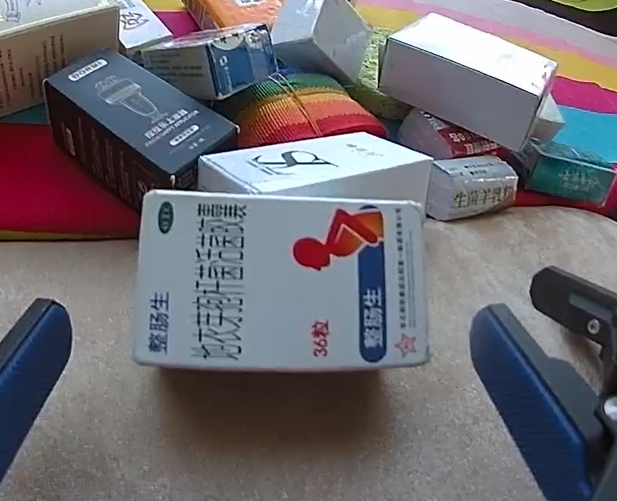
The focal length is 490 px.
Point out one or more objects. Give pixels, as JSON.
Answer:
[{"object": "beige cushion", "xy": [232, 500]}]

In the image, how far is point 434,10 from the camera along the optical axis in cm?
37.2

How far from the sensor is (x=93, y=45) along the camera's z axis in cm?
20.4

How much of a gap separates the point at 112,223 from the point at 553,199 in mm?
239

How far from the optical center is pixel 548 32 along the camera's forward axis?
0.420m

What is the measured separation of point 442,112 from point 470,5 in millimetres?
235

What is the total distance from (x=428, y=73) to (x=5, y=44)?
206mm

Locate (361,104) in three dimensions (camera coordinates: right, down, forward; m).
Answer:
(0.029, -0.078, 0.252)

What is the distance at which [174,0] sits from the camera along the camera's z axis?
0.293 metres

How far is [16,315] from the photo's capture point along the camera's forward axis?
172 mm

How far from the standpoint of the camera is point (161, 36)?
240mm

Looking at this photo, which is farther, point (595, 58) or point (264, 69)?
point (595, 58)

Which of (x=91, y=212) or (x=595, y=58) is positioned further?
(x=595, y=58)

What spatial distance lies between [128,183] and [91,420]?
3.75 inches

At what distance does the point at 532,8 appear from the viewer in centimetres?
43.9

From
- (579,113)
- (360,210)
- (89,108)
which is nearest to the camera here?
(360,210)

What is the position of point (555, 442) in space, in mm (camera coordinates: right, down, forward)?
(46, 38, 79)

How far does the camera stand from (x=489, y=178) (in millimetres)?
227
